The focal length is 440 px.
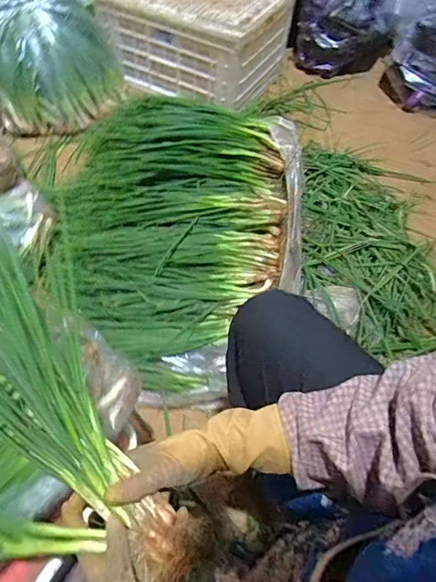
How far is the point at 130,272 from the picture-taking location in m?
0.935

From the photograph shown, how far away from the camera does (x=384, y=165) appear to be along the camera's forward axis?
1280 millimetres

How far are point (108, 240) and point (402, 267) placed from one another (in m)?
0.662

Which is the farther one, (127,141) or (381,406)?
(127,141)

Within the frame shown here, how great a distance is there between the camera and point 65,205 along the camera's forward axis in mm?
1004

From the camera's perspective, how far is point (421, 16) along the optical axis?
51.03 inches

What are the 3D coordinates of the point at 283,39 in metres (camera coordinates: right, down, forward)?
(0.212, -0.806, 1.342)

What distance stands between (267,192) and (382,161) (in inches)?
18.74

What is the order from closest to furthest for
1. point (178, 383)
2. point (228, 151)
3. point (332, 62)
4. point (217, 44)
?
1. point (178, 383)
2. point (228, 151)
3. point (217, 44)
4. point (332, 62)

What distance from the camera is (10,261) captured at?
88.5 cm

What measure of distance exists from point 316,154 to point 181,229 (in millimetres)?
516

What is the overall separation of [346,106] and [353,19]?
0.280m

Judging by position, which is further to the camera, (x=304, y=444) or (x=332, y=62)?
(x=332, y=62)

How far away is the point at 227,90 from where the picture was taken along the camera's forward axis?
1.293 m

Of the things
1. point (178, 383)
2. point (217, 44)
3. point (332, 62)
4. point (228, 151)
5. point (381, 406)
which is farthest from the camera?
point (332, 62)

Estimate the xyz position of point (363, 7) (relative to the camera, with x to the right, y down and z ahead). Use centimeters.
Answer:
(47.3, -91.9, 136.9)

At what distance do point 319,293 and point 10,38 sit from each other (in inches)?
42.11

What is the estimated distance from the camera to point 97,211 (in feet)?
3.163

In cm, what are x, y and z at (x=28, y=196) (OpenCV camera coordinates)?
(-43.9, -21.9, 95.7)

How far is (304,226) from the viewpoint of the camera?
109.8 cm

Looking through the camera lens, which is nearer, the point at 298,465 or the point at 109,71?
the point at 298,465

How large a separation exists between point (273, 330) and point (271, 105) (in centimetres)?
106.7

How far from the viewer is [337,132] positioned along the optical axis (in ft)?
4.397
